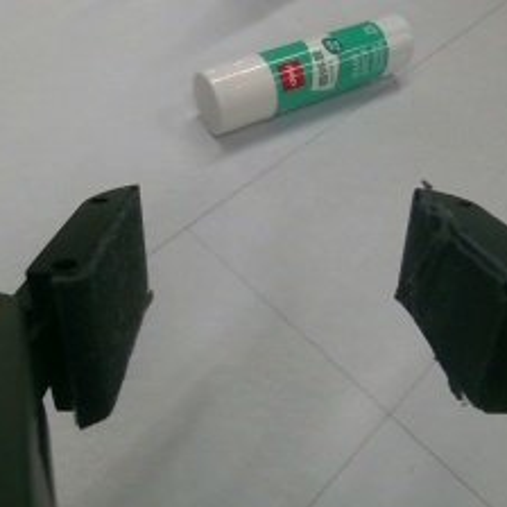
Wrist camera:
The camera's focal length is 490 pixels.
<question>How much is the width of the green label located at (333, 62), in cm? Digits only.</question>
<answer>2.3</answer>
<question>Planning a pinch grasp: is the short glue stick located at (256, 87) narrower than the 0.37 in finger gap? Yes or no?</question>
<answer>no</answer>
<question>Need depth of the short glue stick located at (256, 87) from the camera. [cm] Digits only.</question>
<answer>18.9</answer>
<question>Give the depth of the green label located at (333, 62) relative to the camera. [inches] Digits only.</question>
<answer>7.8</answer>
